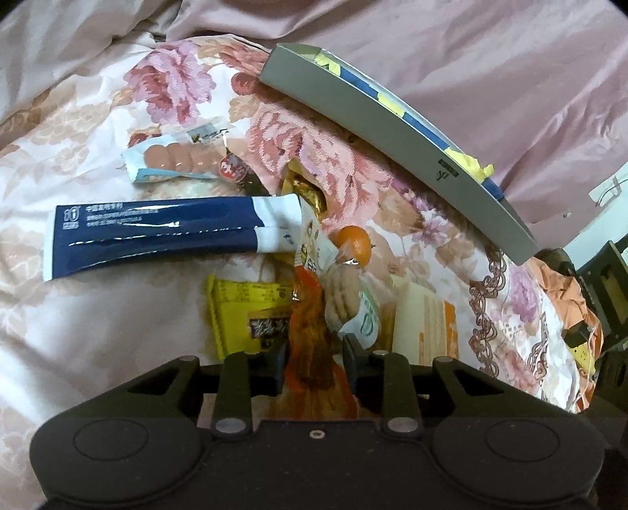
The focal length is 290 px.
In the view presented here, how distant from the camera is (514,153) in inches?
21.22

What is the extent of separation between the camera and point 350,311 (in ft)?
0.482

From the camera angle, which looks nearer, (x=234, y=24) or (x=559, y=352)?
(x=234, y=24)

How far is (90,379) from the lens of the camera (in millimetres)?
100

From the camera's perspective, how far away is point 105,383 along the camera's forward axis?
0.104m

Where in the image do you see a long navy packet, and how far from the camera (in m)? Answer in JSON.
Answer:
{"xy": [157, 232], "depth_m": 0.144}

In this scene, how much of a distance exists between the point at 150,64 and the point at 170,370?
272 mm

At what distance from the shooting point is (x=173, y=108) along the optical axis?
0.210m

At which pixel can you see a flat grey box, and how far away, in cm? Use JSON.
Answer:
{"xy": [393, 130], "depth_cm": 21.3}

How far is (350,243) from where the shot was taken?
226 millimetres

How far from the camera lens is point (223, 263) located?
182 mm

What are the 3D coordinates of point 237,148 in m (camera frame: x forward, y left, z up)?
(0.238, 0.071, 0.108)

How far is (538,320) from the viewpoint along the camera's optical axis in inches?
12.96

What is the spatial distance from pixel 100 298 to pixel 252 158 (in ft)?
0.576

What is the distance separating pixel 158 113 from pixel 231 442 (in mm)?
255

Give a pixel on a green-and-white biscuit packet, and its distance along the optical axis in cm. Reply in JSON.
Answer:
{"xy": [349, 302], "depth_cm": 14.9}

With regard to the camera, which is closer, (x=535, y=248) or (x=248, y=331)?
(x=248, y=331)

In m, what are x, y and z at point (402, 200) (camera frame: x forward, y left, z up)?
(0.273, -0.084, 0.068)

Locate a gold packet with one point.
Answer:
(310,192)

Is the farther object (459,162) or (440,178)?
(459,162)

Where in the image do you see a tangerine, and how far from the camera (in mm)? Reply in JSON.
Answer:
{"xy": [355, 243], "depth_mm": 227}

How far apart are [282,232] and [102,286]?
0.114m

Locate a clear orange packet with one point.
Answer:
(314, 326)
